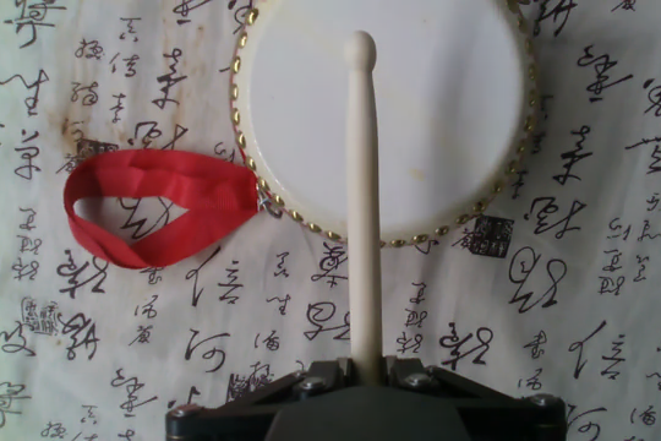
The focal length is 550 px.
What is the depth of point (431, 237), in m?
0.31
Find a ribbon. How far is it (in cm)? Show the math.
Location: (205, 184)
Edge pixels: (160, 151), (160, 266)
Apparent size = 266 - 151 = 115 px
Real size ~ 8.4 cm
Depth = focal length * real size / apparent size = 550 * 8.4 / 115 = 40.2 cm
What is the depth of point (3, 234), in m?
0.42
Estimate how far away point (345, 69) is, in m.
0.28
